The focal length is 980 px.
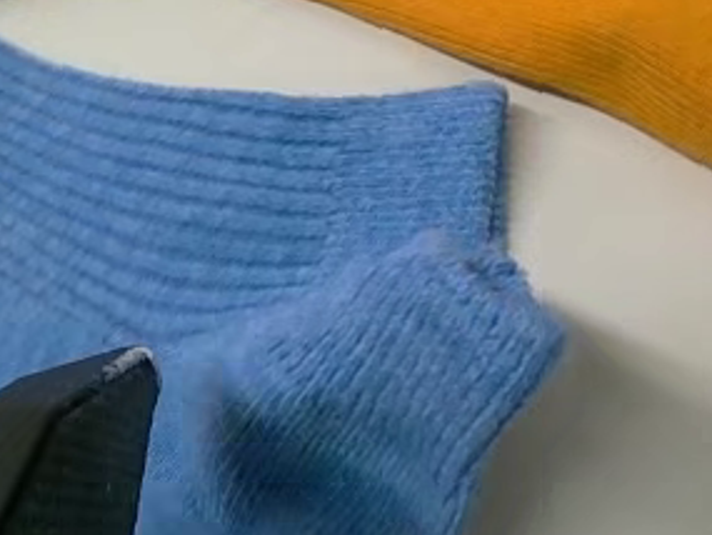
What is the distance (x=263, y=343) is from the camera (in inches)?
4.46

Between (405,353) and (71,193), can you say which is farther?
(71,193)

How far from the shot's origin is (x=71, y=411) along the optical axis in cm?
7.7

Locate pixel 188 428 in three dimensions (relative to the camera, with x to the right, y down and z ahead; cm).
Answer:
(-2.0, 1.9, 11.8)

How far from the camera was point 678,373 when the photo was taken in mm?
110

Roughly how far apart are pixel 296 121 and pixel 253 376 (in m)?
0.042

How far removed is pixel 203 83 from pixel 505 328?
66mm

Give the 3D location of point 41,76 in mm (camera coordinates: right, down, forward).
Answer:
(-50, -31, 158)

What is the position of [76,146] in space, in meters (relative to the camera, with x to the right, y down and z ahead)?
(-0.043, -0.018, 0.151)

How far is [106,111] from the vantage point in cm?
15.1

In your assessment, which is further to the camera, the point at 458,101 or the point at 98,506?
the point at 458,101

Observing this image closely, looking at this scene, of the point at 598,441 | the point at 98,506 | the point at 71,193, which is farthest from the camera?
the point at 71,193

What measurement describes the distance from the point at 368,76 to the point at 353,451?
0.057m

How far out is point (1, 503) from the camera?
0.066m

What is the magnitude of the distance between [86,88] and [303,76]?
0.120 feet

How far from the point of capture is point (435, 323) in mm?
107

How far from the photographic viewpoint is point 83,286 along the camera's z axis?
14.2 cm

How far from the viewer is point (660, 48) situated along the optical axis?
4.62 inches

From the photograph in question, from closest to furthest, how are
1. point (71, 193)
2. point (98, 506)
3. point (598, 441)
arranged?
point (98, 506), point (598, 441), point (71, 193)

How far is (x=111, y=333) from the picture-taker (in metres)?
0.137

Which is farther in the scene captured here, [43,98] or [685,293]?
[43,98]

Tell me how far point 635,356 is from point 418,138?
0.041 metres

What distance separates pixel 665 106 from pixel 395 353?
4.5 cm
